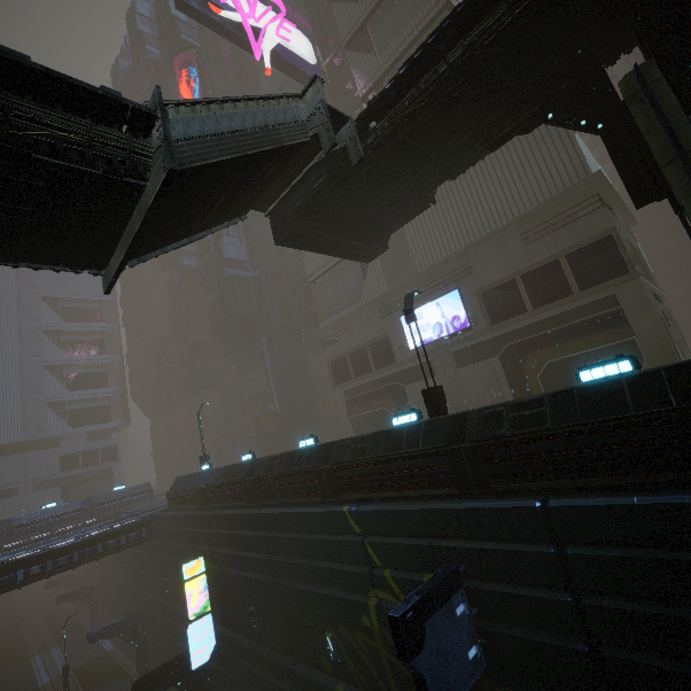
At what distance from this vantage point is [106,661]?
107 feet

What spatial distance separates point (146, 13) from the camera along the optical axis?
63.3 meters

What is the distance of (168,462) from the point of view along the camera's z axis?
64.8 metres

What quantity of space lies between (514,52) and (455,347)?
18.2m

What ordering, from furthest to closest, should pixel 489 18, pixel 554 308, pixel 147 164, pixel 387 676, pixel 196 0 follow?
1. pixel 196 0
2. pixel 554 308
3. pixel 387 676
4. pixel 489 18
5. pixel 147 164

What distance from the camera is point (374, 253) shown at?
18.7 metres

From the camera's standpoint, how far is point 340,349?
34.2m

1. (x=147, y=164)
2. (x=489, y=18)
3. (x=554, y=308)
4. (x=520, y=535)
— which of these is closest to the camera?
(x=147, y=164)

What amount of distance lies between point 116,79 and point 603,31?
300ft

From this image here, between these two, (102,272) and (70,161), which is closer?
(70,161)

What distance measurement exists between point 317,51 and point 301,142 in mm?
33214

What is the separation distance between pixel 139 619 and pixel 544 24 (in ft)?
135

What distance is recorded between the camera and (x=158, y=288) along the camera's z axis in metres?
68.0

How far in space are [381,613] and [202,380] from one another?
42.1 meters

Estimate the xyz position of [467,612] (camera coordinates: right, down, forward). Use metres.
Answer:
(2.91, 6.37, 8.93)

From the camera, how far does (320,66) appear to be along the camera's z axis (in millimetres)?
35412

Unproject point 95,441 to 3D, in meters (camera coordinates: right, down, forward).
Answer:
(-40.60, 15.54, 59.00)

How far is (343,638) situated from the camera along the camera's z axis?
1304 cm

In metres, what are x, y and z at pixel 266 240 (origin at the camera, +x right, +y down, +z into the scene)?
(-9.77, -13.04, 45.12)

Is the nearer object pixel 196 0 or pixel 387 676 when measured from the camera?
pixel 387 676

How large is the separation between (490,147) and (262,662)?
23.0 metres

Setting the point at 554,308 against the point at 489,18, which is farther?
the point at 554,308

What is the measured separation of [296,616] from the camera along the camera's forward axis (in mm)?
14964
